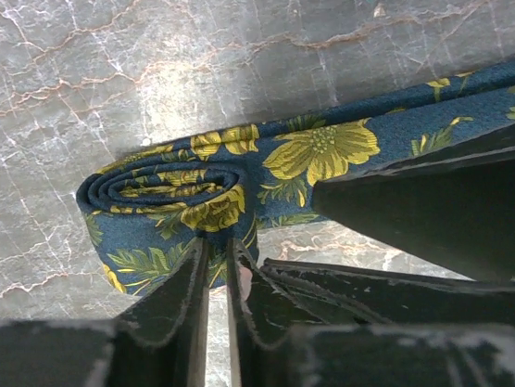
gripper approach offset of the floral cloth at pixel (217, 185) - 2.5 cm.
